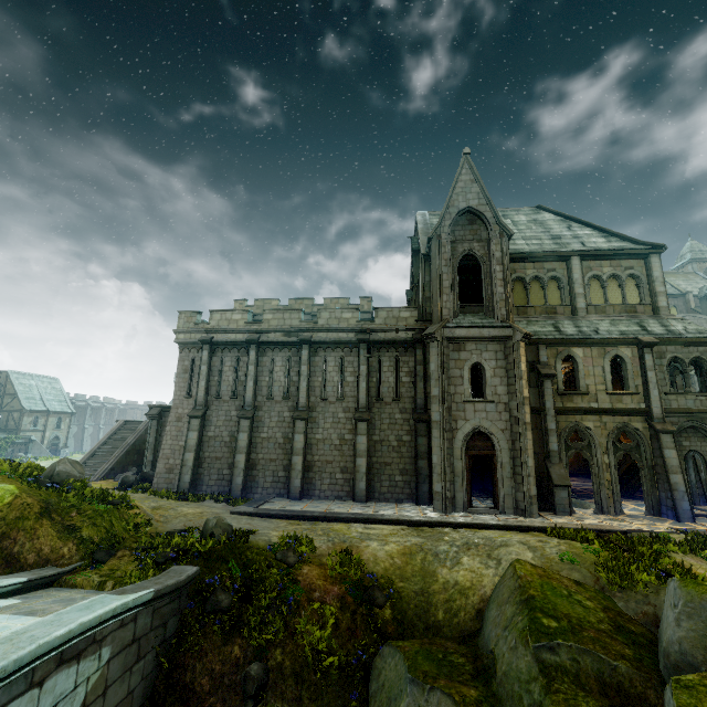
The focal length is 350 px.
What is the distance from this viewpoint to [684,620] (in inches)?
241

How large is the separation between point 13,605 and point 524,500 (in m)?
17.1

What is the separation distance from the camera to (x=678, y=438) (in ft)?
56.2

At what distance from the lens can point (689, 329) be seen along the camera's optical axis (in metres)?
18.0

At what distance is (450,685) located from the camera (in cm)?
676

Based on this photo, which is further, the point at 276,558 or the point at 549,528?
the point at 549,528

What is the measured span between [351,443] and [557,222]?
1997 centimetres

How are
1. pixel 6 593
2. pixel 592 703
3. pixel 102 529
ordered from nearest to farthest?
pixel 592 703
pixel 6 593
pixel 102 529

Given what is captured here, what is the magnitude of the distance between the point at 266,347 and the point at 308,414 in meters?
4.94

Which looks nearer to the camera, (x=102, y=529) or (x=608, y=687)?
(x=608, y=687)

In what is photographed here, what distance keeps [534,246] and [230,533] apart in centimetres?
2183

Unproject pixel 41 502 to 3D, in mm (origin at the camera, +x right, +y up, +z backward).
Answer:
(-9214, -4387, -10438)

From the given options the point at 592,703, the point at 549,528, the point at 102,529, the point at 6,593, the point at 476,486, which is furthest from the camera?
the point at 476,486

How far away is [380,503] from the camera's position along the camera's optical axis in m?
18.2

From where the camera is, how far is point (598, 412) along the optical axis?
1739 centimetres

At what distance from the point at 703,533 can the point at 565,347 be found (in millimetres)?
8986

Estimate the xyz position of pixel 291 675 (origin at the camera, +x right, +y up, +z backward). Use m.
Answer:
(-1.47, -7.60, -8.34)

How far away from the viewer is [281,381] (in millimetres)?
20938

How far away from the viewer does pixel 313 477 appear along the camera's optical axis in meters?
19.3

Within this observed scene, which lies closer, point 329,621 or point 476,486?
point 329,621

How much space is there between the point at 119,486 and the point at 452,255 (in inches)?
894

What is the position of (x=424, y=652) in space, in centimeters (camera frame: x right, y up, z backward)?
(164, -686, -812)

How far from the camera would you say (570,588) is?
27.3 ft
